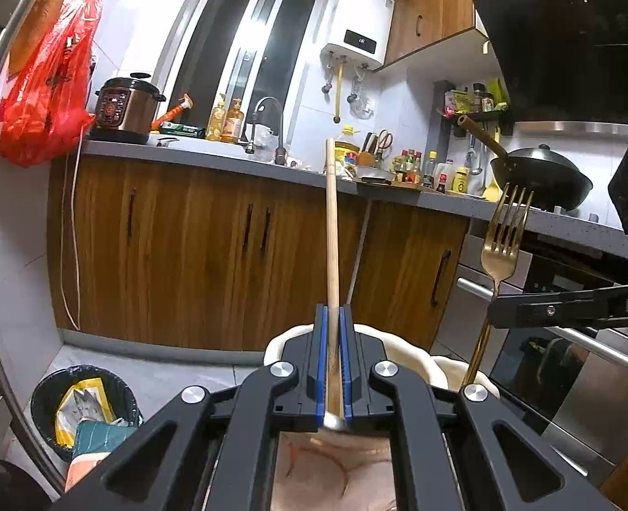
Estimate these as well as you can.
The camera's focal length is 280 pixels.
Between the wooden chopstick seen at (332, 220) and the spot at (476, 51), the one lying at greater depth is the spot at (476, 51).
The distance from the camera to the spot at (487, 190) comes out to 108.0 cm.
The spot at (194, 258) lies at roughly 89.9 cm from the camera.
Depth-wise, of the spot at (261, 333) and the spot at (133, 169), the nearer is the spot at (133, 169).
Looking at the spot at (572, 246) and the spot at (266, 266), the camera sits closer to the spot at (572, 246).
